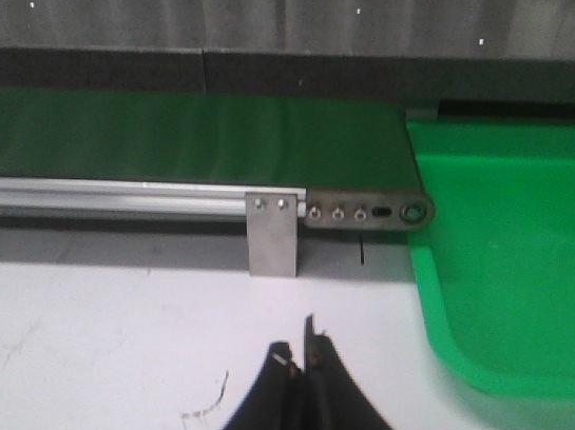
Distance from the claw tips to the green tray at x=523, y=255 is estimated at 32 cm.
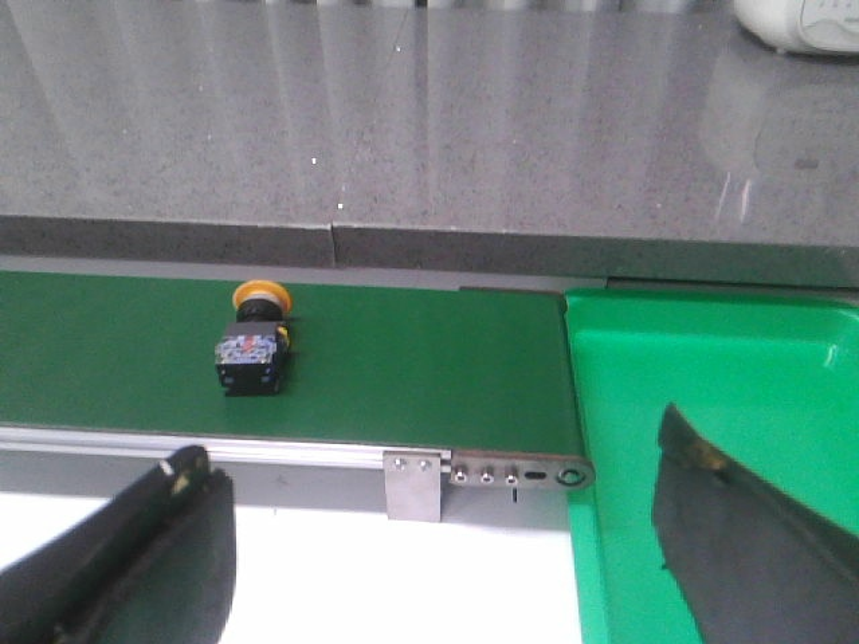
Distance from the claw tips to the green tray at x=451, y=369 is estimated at 31 cm.
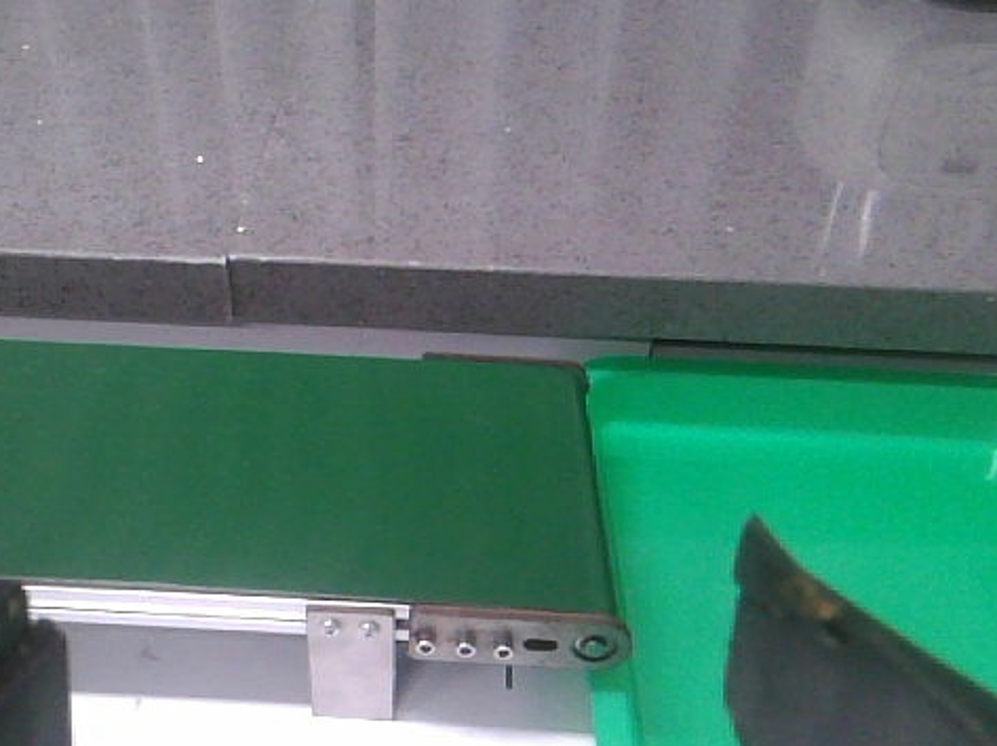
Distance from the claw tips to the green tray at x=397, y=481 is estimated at 32 cm.
